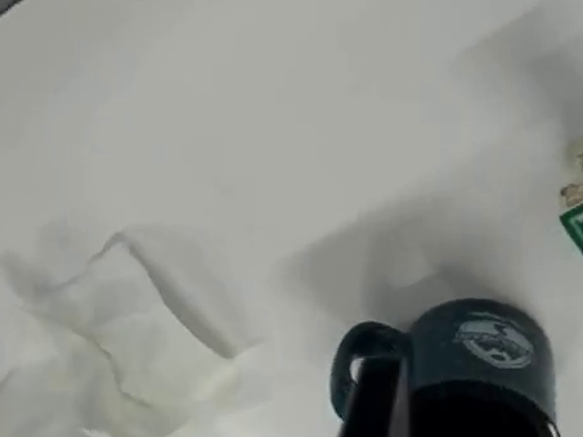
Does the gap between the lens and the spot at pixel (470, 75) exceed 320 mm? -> yes
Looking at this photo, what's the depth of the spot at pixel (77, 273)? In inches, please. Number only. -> 23.9
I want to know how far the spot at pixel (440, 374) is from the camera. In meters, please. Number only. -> 0.478
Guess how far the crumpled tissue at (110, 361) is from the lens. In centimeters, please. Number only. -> 62.7
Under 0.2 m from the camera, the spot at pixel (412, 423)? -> no
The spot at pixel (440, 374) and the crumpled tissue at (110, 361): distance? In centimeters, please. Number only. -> 23.9
